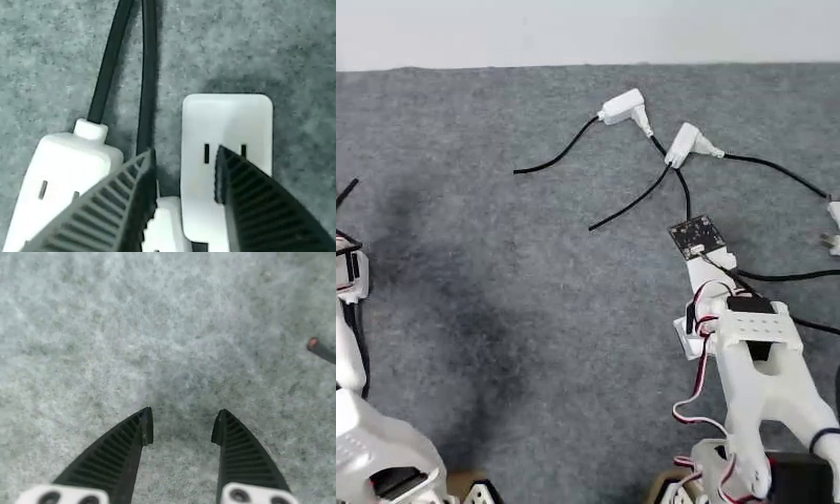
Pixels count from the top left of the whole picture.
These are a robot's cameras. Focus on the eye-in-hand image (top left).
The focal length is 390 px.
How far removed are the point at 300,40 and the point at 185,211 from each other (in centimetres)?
7.6

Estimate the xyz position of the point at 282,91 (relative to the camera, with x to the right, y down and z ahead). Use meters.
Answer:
(0.043, -0.013, 0.141)

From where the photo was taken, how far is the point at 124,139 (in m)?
0.157

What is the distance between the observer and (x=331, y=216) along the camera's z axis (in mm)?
145

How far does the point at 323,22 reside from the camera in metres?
0.136

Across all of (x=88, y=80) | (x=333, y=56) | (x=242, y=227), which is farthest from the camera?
(x=88, y=80)

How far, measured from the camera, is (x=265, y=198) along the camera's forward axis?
4.03 inches

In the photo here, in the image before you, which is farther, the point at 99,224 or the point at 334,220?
the point at 334,220

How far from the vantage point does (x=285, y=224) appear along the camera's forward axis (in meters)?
0.092

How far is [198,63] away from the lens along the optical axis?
0.147 metres

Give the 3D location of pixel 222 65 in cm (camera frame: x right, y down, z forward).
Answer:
(2.1, -2.3, 14.5)

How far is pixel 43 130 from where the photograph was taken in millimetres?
169

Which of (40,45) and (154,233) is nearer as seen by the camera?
(154,233)

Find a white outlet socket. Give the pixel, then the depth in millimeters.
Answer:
[227, 134], 138 millimeters

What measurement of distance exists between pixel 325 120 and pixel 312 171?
0.020m

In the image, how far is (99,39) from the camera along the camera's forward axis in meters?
0.161

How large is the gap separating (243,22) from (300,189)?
67 mm

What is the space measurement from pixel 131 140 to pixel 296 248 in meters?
0.086
